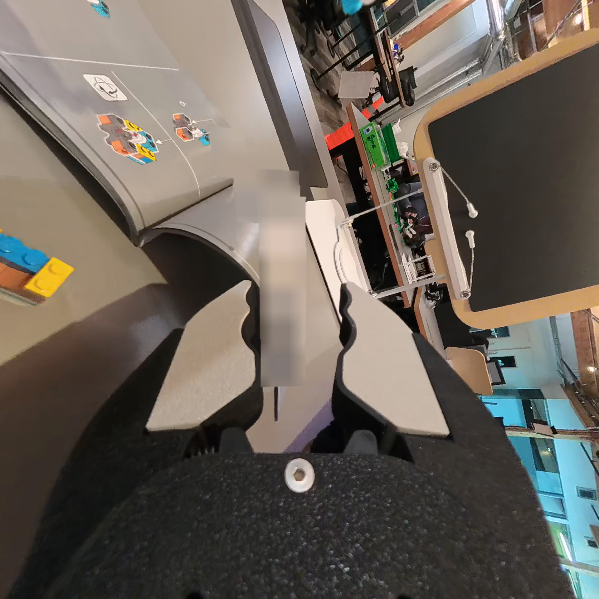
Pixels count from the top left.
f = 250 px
the point at (445, 441) further than 0.15 meters from cam
Write 1 for yes and 0 for no.

0

the point at (462, 403) further than 0.04 meters from cam
Write 1 for yes and 0 for no.

1

the point at (500, 4) further than 8 meters from cam
Write 1 for yes and 0 for no.

0

